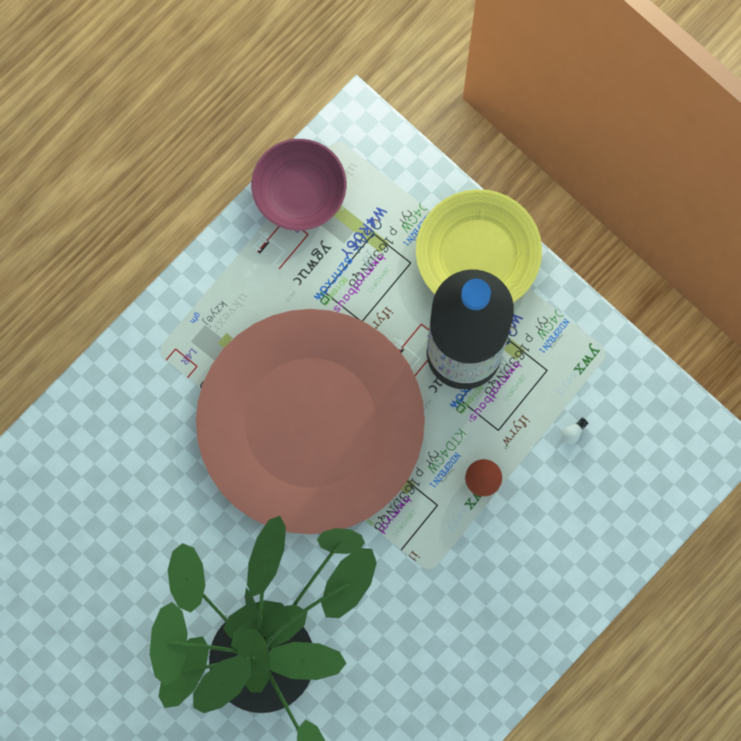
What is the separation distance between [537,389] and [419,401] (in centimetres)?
13.9

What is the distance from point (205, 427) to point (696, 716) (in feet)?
3.23

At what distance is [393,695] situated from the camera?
105.47 inches

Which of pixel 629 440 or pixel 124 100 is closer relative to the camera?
pixel 629 440

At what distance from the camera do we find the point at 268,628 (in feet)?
8.06

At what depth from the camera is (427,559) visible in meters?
2.71

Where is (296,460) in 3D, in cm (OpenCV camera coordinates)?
(-8.5, 10.4, 272.6)

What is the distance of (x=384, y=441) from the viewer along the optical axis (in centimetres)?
272.6

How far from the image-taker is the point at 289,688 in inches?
101.43

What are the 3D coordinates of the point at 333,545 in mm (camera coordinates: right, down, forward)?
(-39, 184, 2487)

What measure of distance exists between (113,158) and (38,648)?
1013mm

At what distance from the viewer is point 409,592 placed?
8.862ft

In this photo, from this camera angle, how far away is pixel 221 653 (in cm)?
258.3

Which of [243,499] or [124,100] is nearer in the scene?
[243,499]

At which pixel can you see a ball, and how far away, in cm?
(483,477), 268.3 cm

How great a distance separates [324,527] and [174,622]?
0.31 meters

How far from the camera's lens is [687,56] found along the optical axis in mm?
2669
